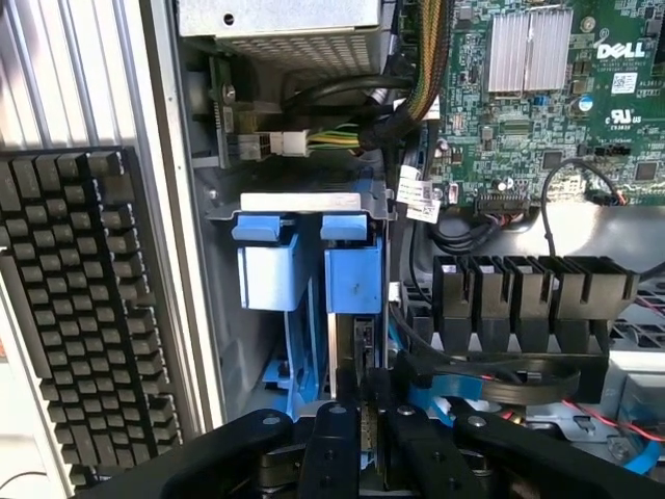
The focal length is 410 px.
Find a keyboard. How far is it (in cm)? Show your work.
Position in the image: (95, 313)
Edge pixels: (20, 325), (164, 296)
Apparent size = √((164 - 20)² + (325 - 296)²) = 147 px
True size ≈ 12.6 cm
Depth = focal length × true size / apparent size = 410 × 12.6 / 147 = 35.1 cm
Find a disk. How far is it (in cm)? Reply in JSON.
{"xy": [353, 279], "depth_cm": 15.8}
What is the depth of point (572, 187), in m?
0.26
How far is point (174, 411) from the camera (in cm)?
36.9
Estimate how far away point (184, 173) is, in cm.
13.9
